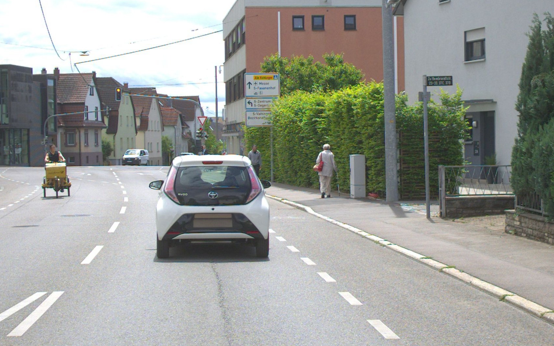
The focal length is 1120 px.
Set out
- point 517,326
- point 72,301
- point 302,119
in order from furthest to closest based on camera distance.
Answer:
point 302,119 > point 72,301 > point 517,326

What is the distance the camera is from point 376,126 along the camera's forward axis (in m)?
30.3

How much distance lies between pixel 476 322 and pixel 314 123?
28704 millimetres

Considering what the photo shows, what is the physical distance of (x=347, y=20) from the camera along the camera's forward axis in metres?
64.5

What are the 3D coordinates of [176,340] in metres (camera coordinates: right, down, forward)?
(-0.81, 1.36, 9.10)

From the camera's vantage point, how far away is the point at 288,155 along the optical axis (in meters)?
45.0

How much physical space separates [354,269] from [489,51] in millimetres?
24257

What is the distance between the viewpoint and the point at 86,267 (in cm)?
1478

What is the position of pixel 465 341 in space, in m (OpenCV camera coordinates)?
(1.51, 1.34, 9.02)

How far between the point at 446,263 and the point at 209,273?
126 inches

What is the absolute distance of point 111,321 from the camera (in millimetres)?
10117

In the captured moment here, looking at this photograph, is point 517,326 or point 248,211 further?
point 248,211

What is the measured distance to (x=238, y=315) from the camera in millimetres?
10386

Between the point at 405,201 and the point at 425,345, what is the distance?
64.8 ft

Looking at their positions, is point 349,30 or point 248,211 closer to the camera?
point 248,211

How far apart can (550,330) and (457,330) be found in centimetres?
78

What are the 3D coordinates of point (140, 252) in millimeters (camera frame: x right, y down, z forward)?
(-2111, 1222, 17378)

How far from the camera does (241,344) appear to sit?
29.0ft

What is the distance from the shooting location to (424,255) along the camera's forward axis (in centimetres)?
1609

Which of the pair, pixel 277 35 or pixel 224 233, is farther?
pixel 277 35

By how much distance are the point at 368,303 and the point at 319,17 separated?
54.0m

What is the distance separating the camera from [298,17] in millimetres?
64147

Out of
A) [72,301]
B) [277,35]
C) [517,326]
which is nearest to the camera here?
[517,326]
